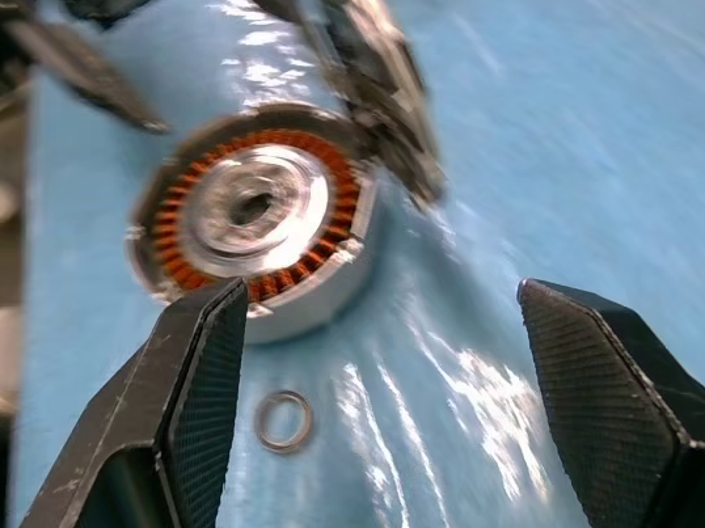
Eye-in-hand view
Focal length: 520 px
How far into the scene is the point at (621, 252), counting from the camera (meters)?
0.175 meters.

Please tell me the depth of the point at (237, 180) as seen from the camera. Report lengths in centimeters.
18.7 centimeters.

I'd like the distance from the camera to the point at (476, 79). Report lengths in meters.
0.222 meters.

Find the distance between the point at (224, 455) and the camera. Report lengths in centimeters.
8.2 centimeters.

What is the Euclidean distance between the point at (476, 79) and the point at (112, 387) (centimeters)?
20.1 centimeters.

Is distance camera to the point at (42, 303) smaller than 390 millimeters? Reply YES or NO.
YES.

